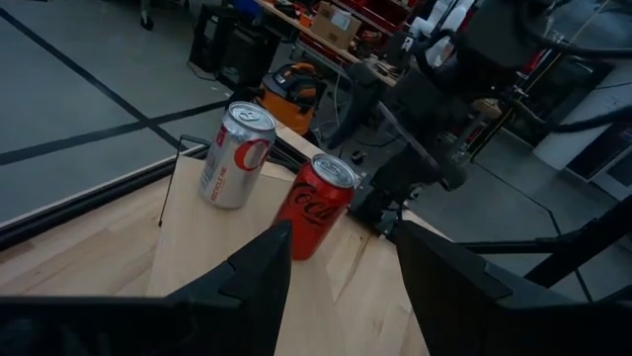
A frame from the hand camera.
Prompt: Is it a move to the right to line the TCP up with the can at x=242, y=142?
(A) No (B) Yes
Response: (A) No

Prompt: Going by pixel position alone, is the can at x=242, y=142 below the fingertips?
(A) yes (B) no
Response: (B) no

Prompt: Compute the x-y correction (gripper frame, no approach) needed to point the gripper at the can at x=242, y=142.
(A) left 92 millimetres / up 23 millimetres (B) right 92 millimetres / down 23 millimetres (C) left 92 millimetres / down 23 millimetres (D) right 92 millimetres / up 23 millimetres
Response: (C) left 92 millimetres / down 23 millimetres

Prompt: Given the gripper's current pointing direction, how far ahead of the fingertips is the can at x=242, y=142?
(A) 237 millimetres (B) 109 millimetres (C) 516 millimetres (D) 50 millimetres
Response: (A) 237 millimetres

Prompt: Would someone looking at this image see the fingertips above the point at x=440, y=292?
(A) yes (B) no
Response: (A) yes

